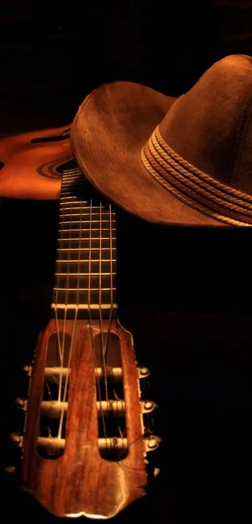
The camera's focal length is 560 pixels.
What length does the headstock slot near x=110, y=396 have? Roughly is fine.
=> Roughly 0.13 meters.
